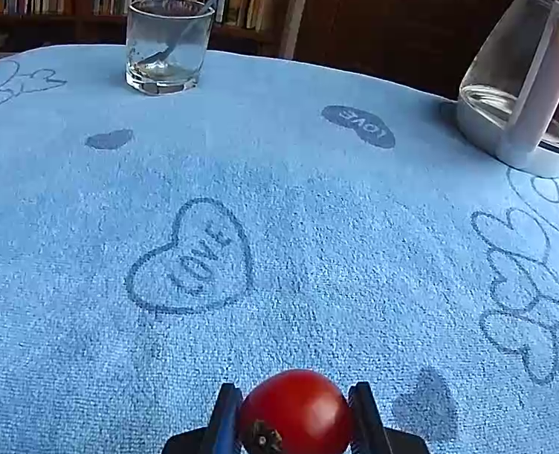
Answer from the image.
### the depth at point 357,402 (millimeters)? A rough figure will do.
106 mm

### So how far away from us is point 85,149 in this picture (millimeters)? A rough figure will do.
272 mm

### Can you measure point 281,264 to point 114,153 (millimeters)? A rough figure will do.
134 mm

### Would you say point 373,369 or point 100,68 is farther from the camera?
Point 100,68

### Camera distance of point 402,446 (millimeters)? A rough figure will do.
86 mm

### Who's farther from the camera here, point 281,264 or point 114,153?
Point 114,153

